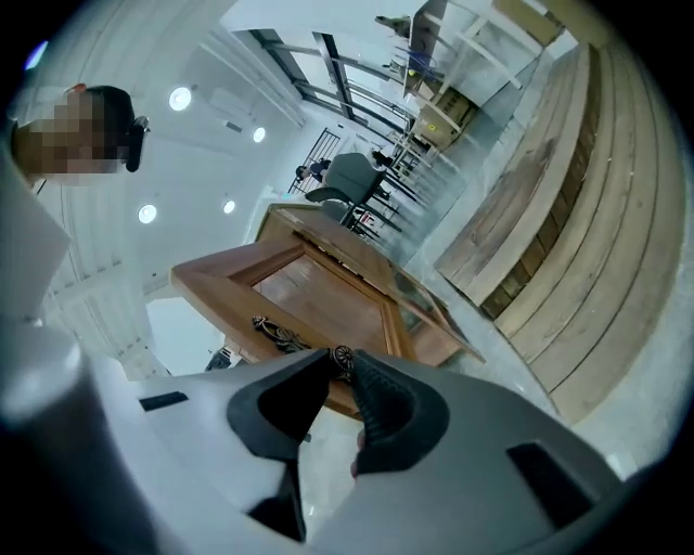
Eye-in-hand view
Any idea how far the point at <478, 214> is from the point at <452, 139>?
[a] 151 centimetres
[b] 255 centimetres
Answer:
[a] 151 centimetres
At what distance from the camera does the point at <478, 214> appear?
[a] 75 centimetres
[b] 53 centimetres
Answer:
[b] 53 centimetres
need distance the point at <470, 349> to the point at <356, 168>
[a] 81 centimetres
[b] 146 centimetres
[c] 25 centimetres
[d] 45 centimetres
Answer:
[b] 146 centimetres
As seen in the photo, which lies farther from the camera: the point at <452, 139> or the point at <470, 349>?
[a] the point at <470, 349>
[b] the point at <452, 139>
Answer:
[b] the point at <452, 139>
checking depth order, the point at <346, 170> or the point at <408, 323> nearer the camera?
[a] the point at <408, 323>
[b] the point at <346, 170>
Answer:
[a] the point at <408, 323>
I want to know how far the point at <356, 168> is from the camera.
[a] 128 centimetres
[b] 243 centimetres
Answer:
[a] 128 centimetres
